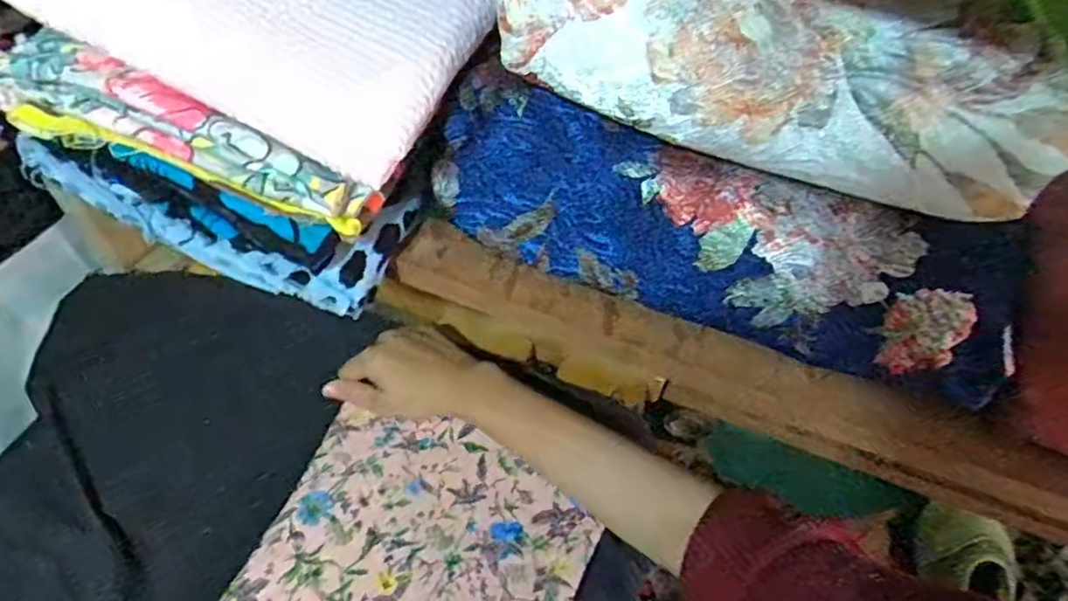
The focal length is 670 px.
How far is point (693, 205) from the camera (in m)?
0.30
